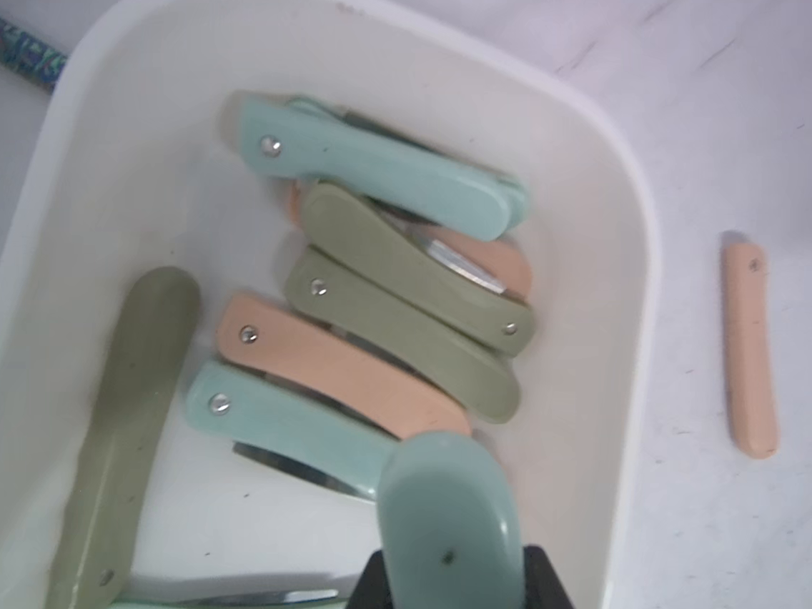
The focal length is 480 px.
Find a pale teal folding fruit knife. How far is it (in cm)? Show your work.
Location: (442, 512)
Edges: (390, 589), (524, 571)
Span in the image = sqrt((524 - 390)**2 + (589 - 571)**2) = 135 px
True span ~ 2.0 cm
Distance from the camera = focal length * true span / span in the image = 480 * 2.0 / 135 = 7.1 cm
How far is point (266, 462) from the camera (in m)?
0.166
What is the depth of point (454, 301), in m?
0.179
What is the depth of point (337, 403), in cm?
17.3
